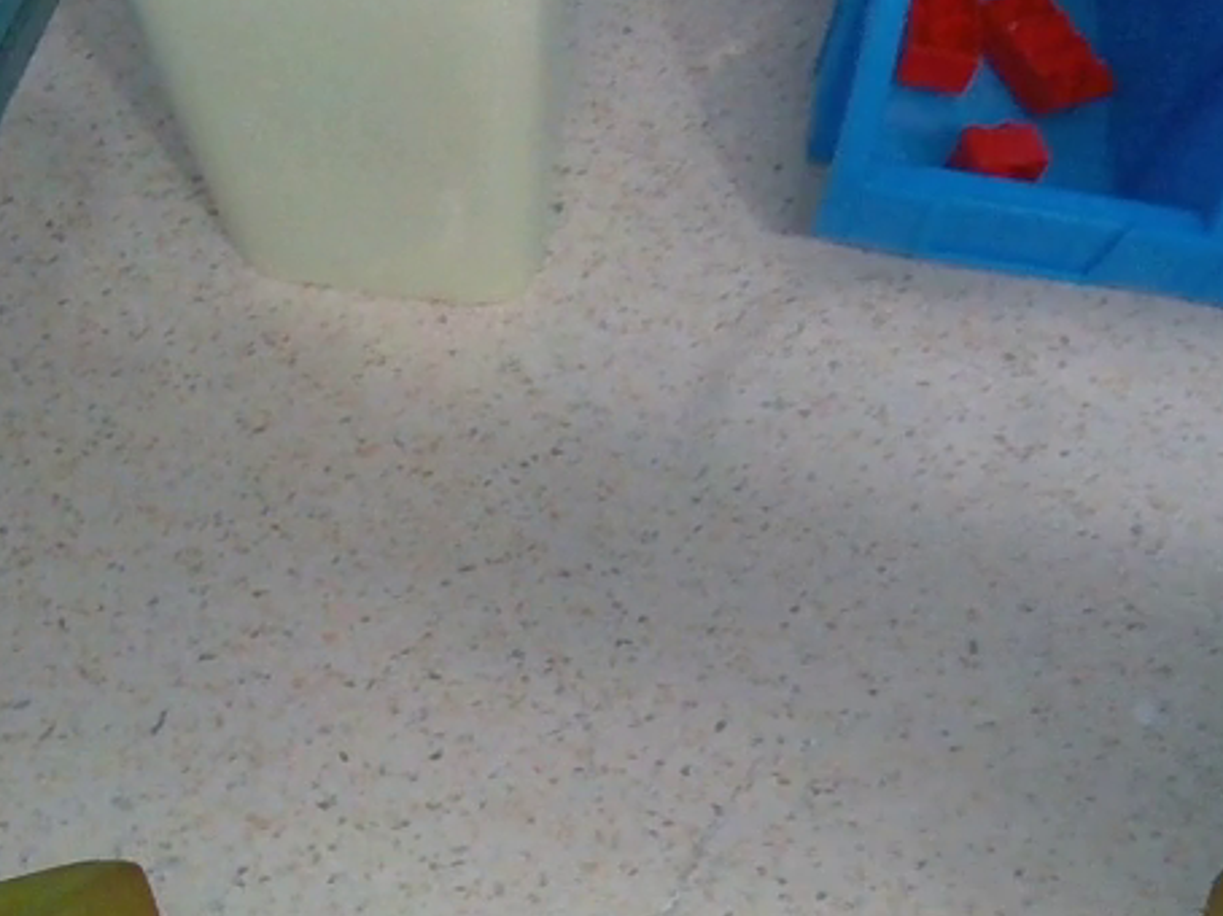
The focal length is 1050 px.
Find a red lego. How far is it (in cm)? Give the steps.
Position in the image: (1051, 68)
Endpoints: (1005, 82), (1073, 28)
Size in the image = √((1073 − 1005)² + (82 − 28)²) = 87 px
Real size ≈ 3.6 cm
Distance from the camera = focal length × real size ÷ size in the image = 1050 × 3.6 ÷ 87 = 43.4 cm
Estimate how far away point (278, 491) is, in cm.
36.0
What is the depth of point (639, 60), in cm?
45.6
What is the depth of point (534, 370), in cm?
39.0
